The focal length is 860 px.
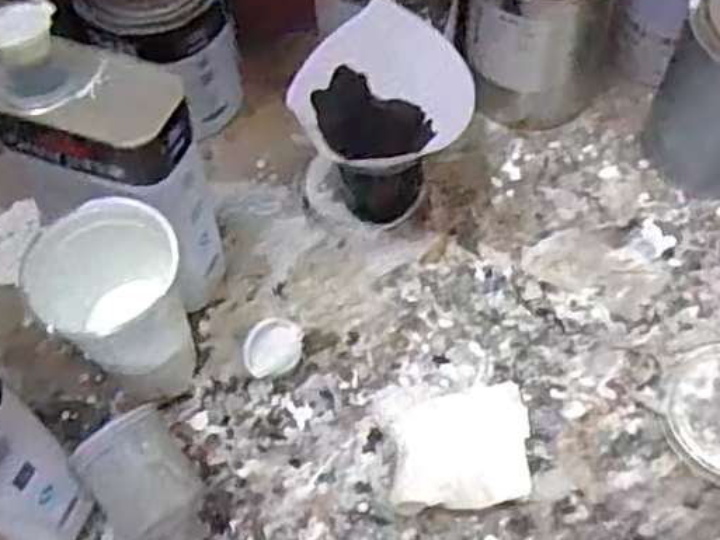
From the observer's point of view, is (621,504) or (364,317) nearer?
(621,504)

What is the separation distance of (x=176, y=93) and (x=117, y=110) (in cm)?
3.3

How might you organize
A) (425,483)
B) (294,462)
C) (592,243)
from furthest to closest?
(592,243)
(294,462)
(425,483)

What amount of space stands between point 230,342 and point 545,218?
24.5 centimetres

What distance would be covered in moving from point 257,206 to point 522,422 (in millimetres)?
253

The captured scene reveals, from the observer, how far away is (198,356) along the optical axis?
0.583 metres

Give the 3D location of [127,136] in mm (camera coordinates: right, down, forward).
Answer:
(-123, -70, 449)

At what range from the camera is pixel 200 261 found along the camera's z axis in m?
0.564

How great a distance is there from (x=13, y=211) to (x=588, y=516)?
1.488 feet

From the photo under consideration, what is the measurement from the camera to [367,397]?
0.561 meters

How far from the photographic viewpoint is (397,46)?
56.6cm

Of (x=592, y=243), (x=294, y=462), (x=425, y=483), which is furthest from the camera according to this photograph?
(x=592, y=243)

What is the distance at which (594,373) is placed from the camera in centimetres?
56.8

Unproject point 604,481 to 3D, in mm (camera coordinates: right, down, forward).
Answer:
(149, 129, 531)

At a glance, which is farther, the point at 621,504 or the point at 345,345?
the point at 345,345

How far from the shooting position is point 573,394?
0.561 m

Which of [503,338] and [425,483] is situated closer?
[425,483]

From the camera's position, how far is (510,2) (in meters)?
0.590

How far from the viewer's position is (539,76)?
623 millimetres

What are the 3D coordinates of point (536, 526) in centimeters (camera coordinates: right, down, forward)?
(10.5, 15.3, 51.7)

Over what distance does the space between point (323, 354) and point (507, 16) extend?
0.877ft

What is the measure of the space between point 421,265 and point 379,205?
0.056 m

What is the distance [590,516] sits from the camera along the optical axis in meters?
0.520
